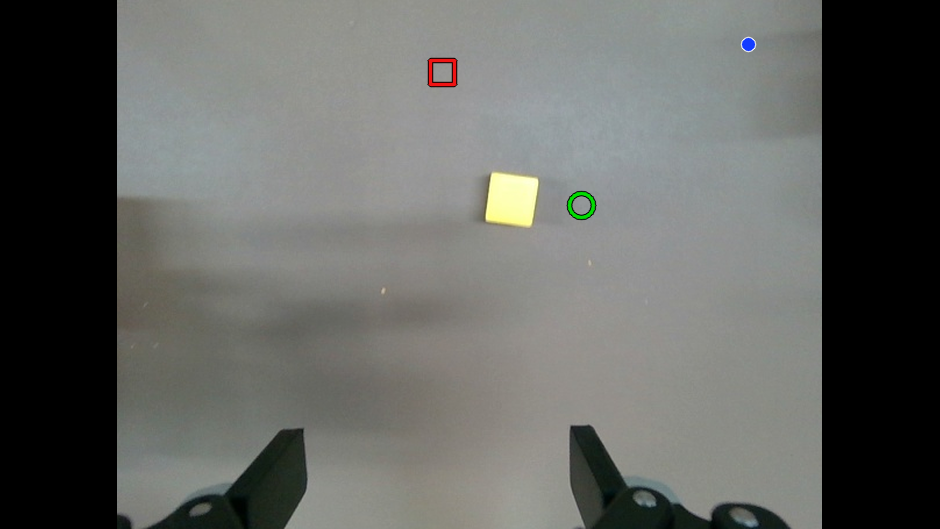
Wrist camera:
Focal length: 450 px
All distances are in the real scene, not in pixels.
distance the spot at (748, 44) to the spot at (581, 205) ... 9.2 in
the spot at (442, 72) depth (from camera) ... 19.5 in
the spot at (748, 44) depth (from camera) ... 18.4 in
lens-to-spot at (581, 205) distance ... 20.1 in
